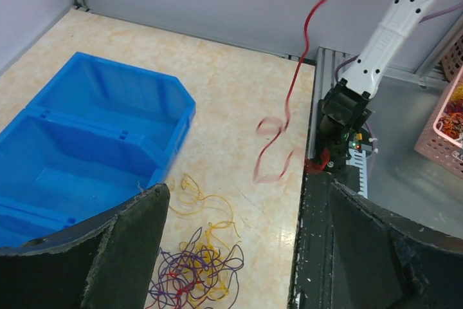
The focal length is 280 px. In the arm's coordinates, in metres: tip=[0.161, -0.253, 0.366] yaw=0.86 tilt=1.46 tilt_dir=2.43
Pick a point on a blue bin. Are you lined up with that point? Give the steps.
Blue bin: at (87, 147)
Where the gripper would land if lowered vertically: (232, 290)
Error right in the picture ~ -0.266 m
Error up in the picture ~ 0.213 m
Picture right, in the arm's axes = (cos(yaw), sin(yaw)) = (cos(0.86), sin(0.86)) = (0.652, 0.758)
Picture up, in the arm's axes = (-sin(yaw), cos(yaw)) = (-0.758, 0.652)
Move = error right * picture right + error up * picture up = -0.266 * (0.652, 0.758) + 0.213 * (-0.758, 0.652) = (-0.335, -0.063) m
New position = tip + move = (0.161, -0.253) + (-0.335, -0.063) = (-0.174, -0.316) m
Distance to move = sqrt((-0.335)**2 + (-0.063)**2) = 0.341 m
Lined up (within 0.02 m)? 0.341 >= 0.02, so no
